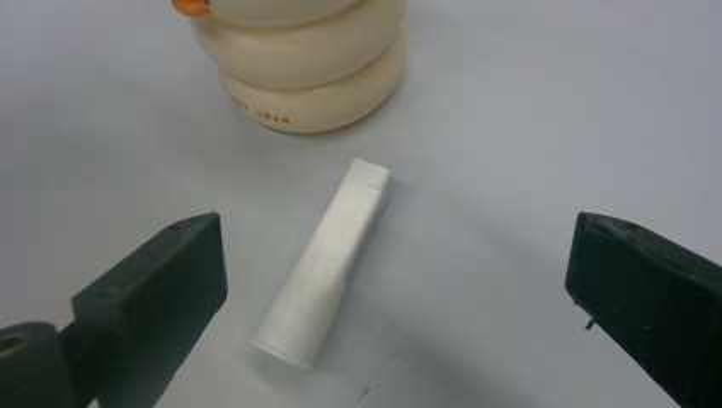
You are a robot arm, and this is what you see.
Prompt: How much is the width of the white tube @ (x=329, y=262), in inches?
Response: Close to 0.8 inches.

